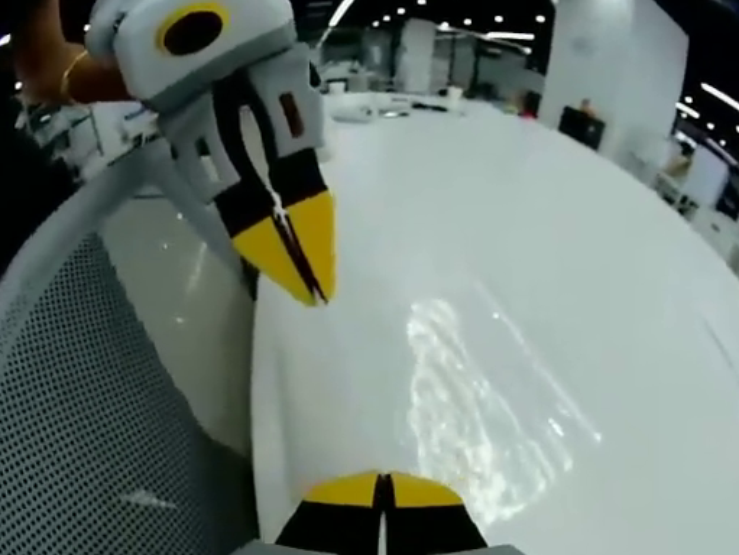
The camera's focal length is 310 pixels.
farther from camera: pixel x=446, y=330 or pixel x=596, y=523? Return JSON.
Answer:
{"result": "pixel x=446, y=330"}
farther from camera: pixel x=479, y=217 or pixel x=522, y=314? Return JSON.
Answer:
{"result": "pixel x=479, y=217"}
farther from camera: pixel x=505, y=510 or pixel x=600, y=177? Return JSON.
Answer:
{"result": "pixel x=600, y=177"}
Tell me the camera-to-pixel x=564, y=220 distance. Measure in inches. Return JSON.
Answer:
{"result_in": 16.0}
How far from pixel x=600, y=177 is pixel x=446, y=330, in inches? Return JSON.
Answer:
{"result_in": 35.0}
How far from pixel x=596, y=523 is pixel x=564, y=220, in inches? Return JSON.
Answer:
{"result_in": 16.7}
